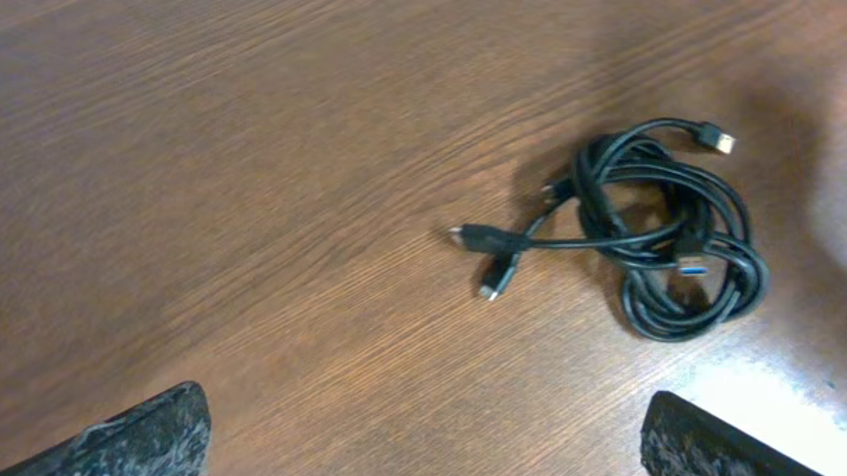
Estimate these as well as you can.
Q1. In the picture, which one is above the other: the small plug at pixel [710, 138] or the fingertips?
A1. In the picture, the small plug at pixel [710, 138] is above the fingertips.

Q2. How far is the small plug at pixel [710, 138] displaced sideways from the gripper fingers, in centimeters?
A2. Approximately 19.4 cm to the right.

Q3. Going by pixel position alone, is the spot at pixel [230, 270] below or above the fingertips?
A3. The spot at pixel [230, 270] appears above the fingertips in the photo.

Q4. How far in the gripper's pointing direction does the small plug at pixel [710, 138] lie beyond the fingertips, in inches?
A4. Still 9.8 in.

